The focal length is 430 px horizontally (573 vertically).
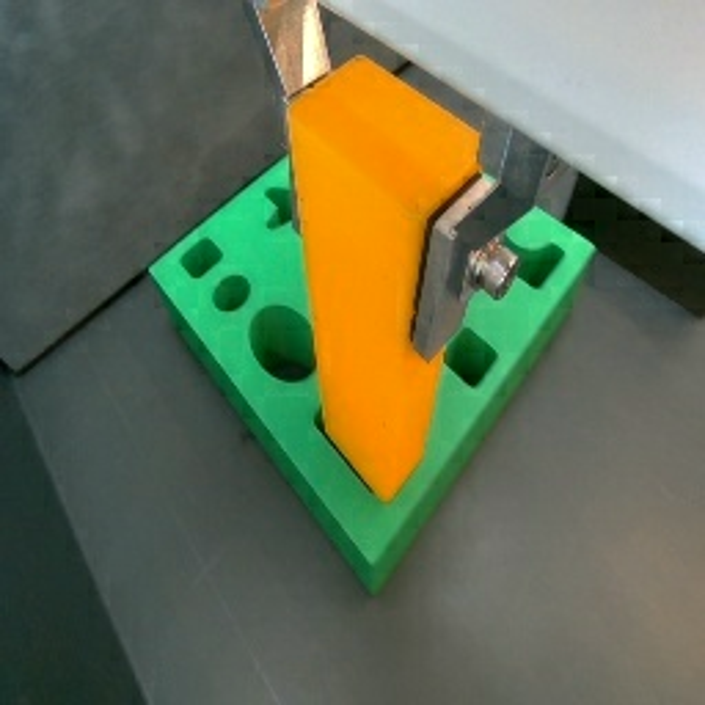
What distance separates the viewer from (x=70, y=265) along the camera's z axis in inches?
13.94

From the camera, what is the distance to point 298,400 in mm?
258

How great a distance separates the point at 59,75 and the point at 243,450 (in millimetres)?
276

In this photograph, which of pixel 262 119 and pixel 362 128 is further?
pixel 262 119

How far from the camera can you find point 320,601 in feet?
0.829

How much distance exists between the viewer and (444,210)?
0.111m

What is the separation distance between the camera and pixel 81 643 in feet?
0.738

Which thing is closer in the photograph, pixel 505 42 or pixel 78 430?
pixel 505 42

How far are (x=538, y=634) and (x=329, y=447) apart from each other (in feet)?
0.459

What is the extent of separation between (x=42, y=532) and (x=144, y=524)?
2.20 inches

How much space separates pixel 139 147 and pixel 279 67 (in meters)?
0.306

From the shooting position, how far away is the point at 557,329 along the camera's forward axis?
1.082 feet

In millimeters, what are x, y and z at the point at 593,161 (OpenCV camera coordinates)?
(38, -22, 66)

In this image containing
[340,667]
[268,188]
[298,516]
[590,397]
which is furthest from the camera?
[268,188]

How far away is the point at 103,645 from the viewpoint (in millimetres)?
237

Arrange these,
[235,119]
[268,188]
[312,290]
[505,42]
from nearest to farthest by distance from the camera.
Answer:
[505,42] → [312,290] → [268,188] → [235,119]

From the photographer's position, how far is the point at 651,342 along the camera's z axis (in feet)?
1.048

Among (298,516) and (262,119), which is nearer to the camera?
(298,516)

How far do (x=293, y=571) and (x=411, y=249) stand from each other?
0.196 m

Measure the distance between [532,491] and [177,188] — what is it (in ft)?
1.142

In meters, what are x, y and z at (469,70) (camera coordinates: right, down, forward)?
(0.021, -0.036, 0.073)

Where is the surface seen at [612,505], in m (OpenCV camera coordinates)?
(0.168, 0.070, 0.267)

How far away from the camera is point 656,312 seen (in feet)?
1.089
